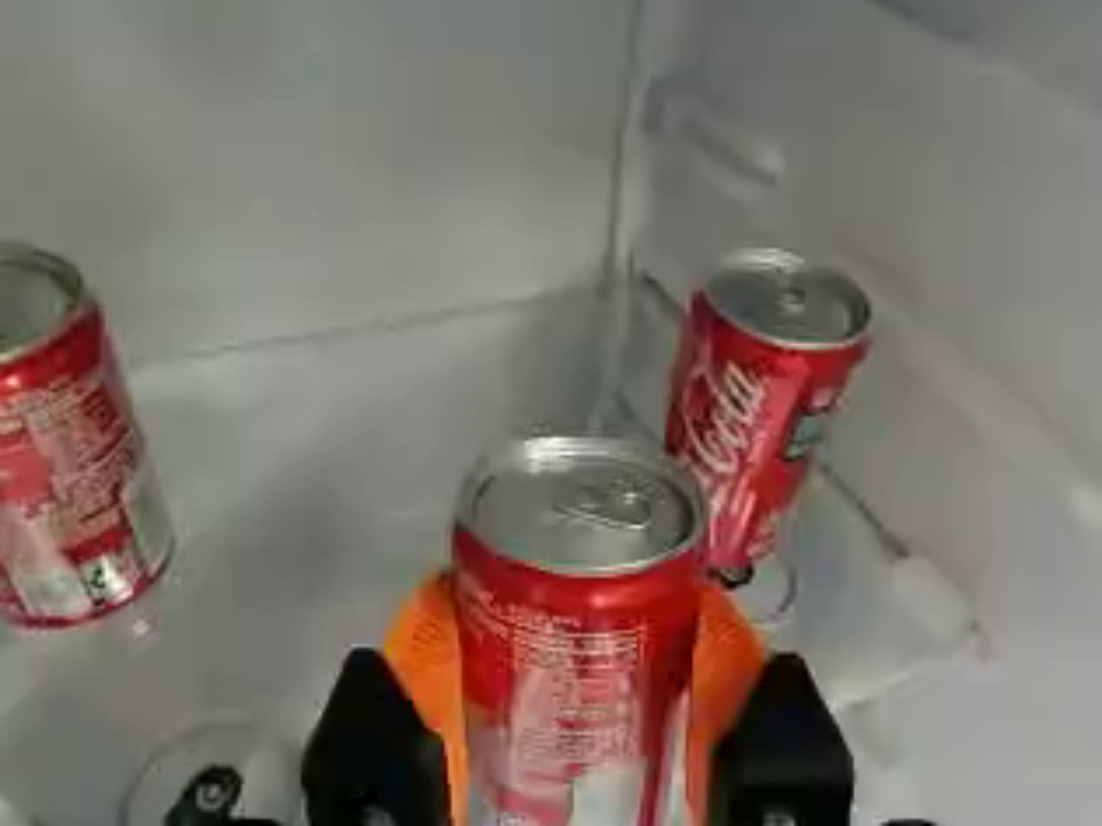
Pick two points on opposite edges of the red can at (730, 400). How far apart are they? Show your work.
True size ≈ 5.1 cm
Endpoints: (672, 373), (815, 440)
Size in the image = √((815 − 672)² + (440 − 373)²) = 158 px
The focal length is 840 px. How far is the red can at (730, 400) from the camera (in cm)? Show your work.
Distance = focal length × true size / size in the image = 840 × 5.1 / 158 = 27.1 cm
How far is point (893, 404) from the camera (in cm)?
31.6
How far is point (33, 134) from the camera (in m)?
0.321
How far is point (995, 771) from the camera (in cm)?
31.9
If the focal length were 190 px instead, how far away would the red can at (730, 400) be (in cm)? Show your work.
Distance = focal length × true size / size in the image = 190 × 5.1 / 158 = 6.1 cm
